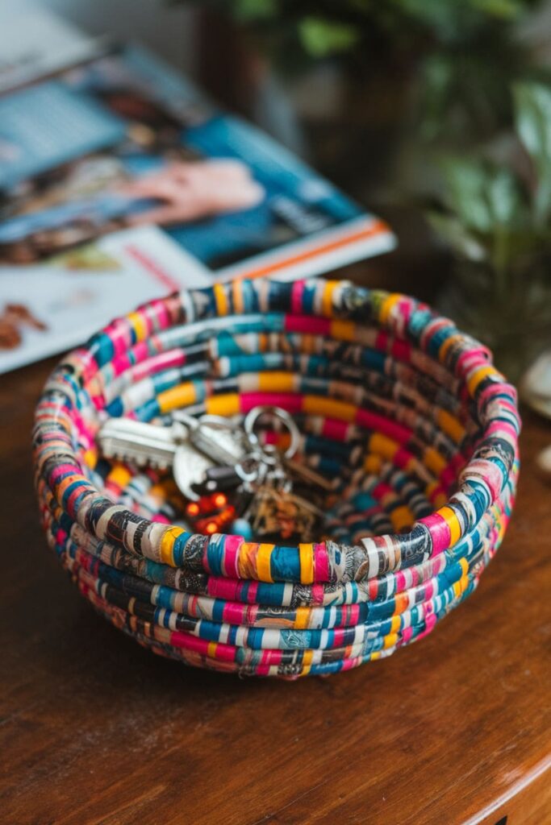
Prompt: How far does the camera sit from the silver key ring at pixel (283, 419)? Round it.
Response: Close to 0.61 metres.

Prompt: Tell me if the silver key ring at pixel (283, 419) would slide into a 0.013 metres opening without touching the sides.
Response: no

